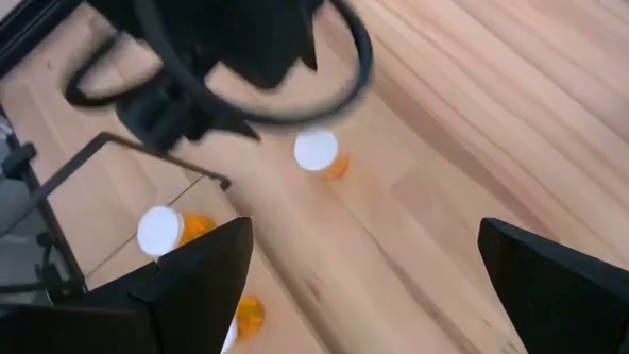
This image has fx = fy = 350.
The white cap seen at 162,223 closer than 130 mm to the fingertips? Nope.
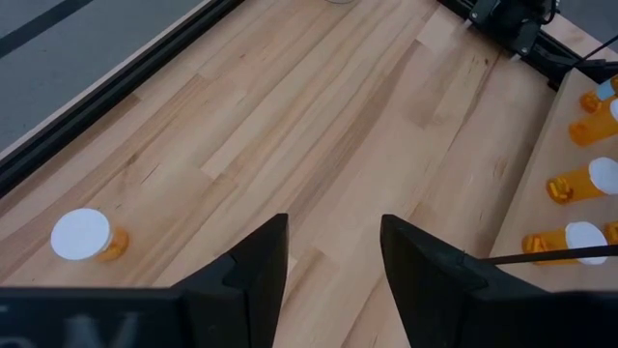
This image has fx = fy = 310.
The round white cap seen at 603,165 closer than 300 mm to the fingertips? Nope.
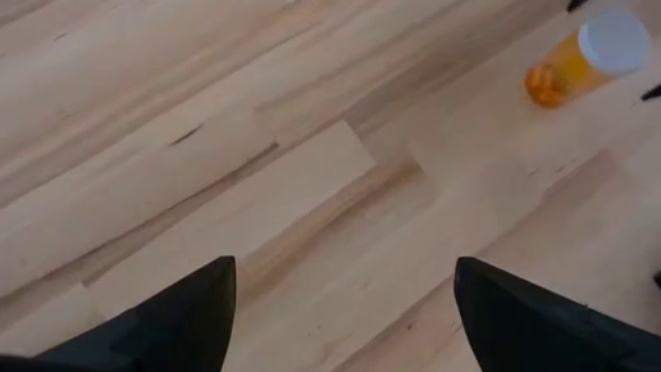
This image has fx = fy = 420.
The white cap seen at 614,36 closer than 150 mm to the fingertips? Nope.
